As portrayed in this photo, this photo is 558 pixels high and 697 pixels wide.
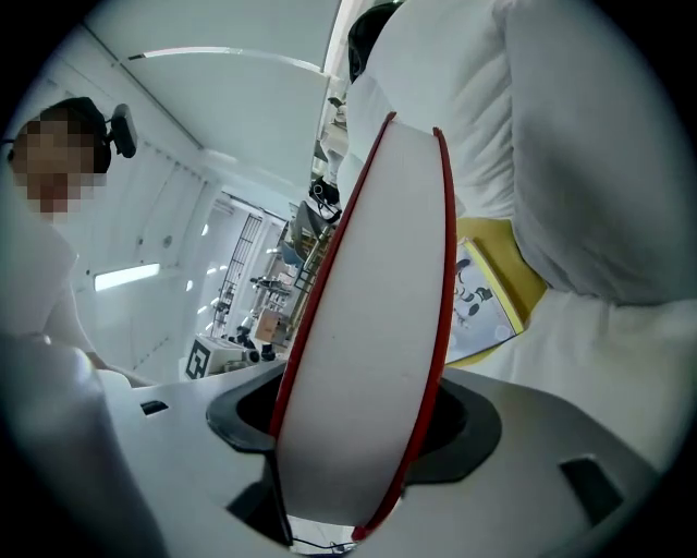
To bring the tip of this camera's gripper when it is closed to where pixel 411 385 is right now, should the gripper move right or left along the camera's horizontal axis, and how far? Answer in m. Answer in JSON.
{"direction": "right", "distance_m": 0.033}

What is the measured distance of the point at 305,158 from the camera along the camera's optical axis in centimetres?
126.0

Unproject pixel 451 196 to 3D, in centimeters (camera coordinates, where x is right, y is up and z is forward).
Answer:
(6.2, 5.0, 8.4)

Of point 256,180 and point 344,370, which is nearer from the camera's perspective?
point 344,370

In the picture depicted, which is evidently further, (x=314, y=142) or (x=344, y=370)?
(x=314, y=142)

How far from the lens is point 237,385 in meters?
0.061

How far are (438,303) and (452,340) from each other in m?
0.253

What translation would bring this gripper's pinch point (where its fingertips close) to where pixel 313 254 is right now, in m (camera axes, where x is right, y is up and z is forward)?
(-0.255, 0.242, 1.103)

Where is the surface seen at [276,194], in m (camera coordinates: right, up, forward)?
(-1.028, 1.216, 2.095)

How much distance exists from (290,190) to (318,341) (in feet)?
8.067

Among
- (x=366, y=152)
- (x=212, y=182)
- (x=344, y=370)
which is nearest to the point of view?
(x=344, y=370)

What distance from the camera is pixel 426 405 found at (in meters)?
0.057

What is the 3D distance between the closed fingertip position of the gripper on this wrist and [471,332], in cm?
23.8

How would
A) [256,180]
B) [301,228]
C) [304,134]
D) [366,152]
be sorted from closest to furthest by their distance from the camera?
[366,152] → [304,134] → [301,228] → [256,180]

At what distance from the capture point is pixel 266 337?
2.959m

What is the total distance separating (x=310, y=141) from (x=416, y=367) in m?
1.426

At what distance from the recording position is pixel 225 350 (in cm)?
18.4

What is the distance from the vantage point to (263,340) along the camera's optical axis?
293.7 cm

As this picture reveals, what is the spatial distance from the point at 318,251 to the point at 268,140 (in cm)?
111.7

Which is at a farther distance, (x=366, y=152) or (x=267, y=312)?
(x=267, y=312)

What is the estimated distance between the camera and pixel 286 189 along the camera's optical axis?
6.620 ft

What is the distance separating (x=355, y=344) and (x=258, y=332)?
11.398ft

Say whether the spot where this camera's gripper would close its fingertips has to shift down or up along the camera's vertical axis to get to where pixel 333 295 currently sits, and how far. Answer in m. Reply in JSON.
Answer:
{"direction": "up", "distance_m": 0.046}

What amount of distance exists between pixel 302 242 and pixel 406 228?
158.1cm

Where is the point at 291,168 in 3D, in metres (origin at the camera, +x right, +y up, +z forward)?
(-0.614, 1.205, 1.538)

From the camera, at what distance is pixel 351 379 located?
2.37 inches

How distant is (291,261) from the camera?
7.489 ft
